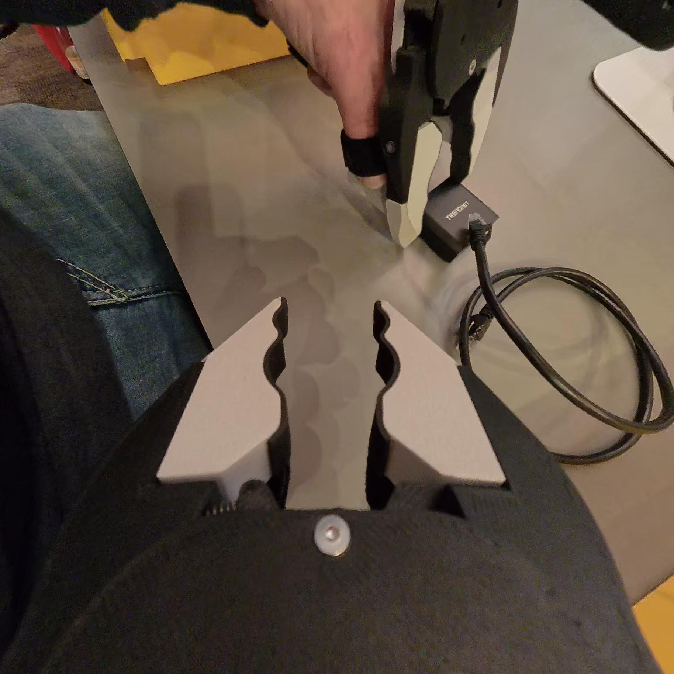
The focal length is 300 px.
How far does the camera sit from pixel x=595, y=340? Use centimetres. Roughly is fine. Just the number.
23

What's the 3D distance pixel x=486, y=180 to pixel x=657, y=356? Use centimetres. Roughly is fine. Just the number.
19

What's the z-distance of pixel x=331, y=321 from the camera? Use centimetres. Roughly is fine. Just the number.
22

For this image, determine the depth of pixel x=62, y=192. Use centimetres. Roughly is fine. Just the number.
23

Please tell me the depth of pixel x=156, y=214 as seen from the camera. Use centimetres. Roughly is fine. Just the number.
23

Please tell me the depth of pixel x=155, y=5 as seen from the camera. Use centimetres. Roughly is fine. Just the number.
15

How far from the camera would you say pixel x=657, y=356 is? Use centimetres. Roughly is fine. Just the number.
22

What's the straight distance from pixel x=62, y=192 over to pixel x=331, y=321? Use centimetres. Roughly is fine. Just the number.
24

